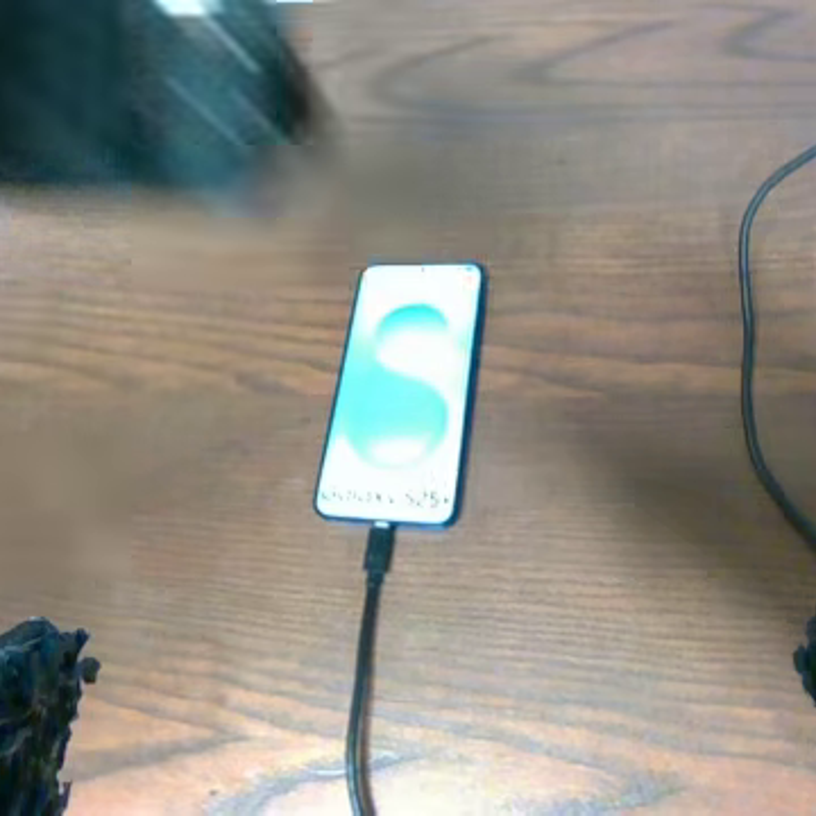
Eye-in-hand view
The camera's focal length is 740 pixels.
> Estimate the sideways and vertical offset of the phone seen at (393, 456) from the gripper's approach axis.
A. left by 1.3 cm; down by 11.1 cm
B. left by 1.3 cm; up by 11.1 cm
A
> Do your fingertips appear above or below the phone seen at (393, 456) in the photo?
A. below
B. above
A
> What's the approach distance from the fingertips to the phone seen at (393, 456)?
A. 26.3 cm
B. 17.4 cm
A
